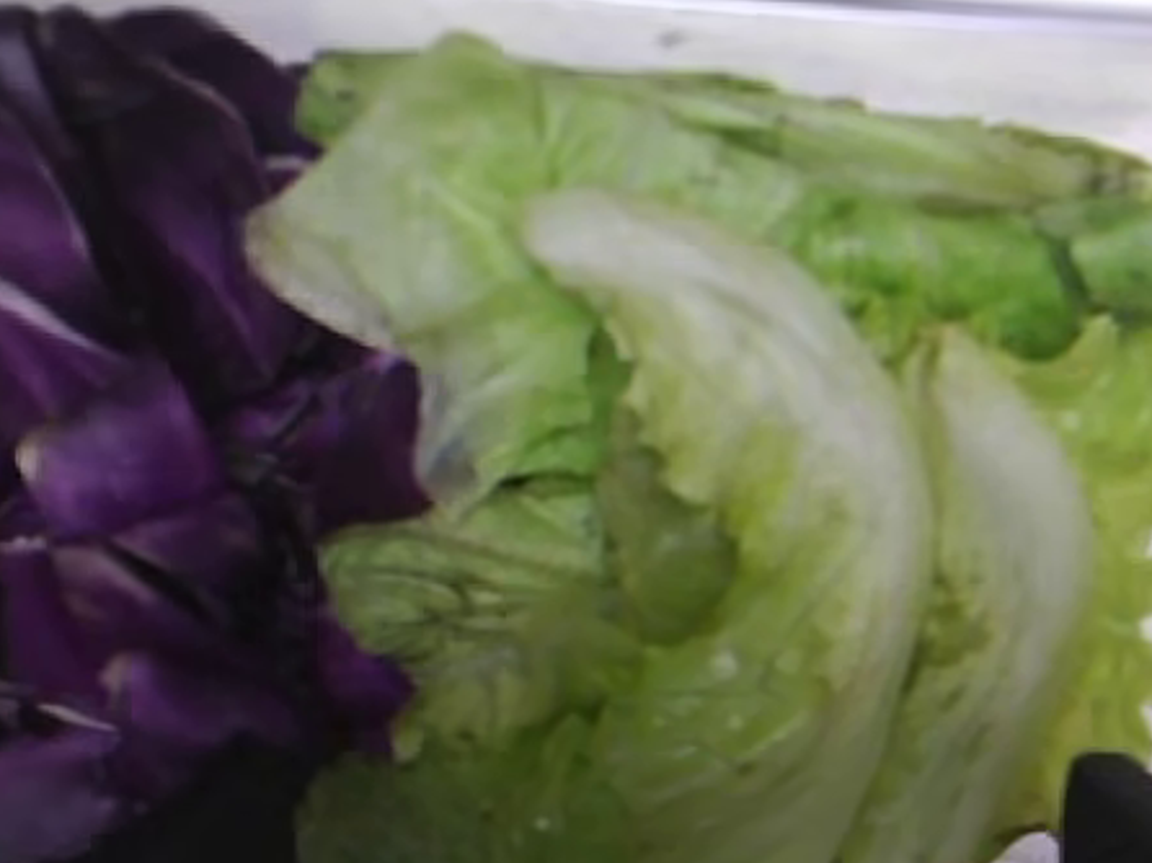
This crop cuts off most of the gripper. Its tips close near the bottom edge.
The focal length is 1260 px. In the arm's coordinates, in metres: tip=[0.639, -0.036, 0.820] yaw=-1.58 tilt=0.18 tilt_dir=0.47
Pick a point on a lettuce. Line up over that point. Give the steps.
Lettuce: pixel (701, 670)
Spot straight below the gripper: (683, 822)
Offset right in the picture: about 0.001 m
Offset up in the picture: about 0.014 m
Picture right, in the arm's axes = (cos(yaw), sin(yaw)) = (cos(-1.58), sin(-1.58)) = (-0.009, -1.000)
Picture up, in the arm's axes = (-sin(yaw), cos(yaw)) = (1.000, -0.009)
Move = offset right * picture right + offset up * picture up = 0.001 * (-0.009, -1.000) + 0.014 * (1.000, -0.009) = (0.014, -0.001) m
Target = tip + move = (0.639, -0.036) + (0.014, -0.001) = (0.653, -0.037) m
Distance to move = sqrt(0.014^2 + (-0.001)^2) = 0.014 m
Lined up before moving (within 0.02 m)? 0.014 < 0.02, so yes
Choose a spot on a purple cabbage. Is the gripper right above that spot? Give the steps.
Purple cabbage: pixel (58, 437)
Spot straight below the gripper: (683, 822)
Offset right in the picture: about -0.065 m
Offset up in the picture: about 0.035 m
Picture right, in the arm's axes = (cos(yaw), sin(yaw)) = (cos(-1.58), sin(-1.58)) = (-0.009, -1.000)
Picture up, in the arm's axes = (-sin(yaw), cos(yaw)) = (1.000, -0.009)
Move = offset right * picture right + offset up * picture up = -0.065 * (-0.009, -1.000) + 0.035 * (1.000, -0.009) = (0.036, 0.065) m
Target = tip + move = (0.639, -0.036) + (0.036, 0.065) = (0.675, 0.029) m
Distance to move = sqrt(0.036^2 + 0.065^2) = 0.074 m
Lined up (within 0.02 m)? 0.074 >= 0.02, so no
